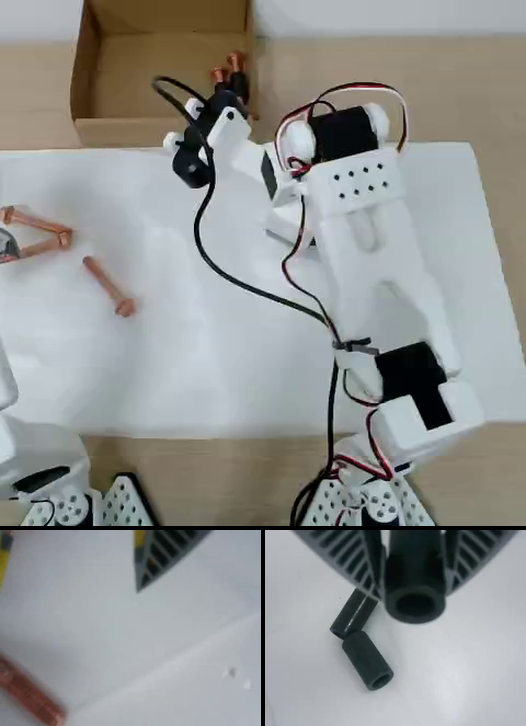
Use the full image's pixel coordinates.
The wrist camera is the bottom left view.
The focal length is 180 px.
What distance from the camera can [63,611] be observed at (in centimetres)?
19.3

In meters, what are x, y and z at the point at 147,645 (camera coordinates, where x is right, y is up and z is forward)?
(0.019, -0.019, 0.206)

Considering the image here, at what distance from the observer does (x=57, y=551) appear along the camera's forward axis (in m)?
0.17

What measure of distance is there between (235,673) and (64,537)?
0.23 m

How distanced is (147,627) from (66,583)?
9.4 cm

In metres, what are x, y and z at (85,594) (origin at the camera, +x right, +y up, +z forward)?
(-0.045, 0.034, 0.187)

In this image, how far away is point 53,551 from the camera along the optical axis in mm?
174

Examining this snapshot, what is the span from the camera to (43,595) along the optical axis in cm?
18.8

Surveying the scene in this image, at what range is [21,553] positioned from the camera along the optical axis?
0.17 meters

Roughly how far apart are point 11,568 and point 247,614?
0.797ft

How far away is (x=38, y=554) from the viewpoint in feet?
0.57

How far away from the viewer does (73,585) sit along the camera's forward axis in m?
0.18

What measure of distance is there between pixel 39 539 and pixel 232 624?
0.690 feet

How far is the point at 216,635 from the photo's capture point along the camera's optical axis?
7.93 inches

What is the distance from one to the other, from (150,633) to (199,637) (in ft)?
0.17

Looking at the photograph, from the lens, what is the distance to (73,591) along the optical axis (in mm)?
186

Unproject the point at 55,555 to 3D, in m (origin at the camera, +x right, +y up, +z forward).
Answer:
(-0.071, 0.069, 0.175)

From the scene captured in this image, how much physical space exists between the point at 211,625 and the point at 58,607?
6.40 inches
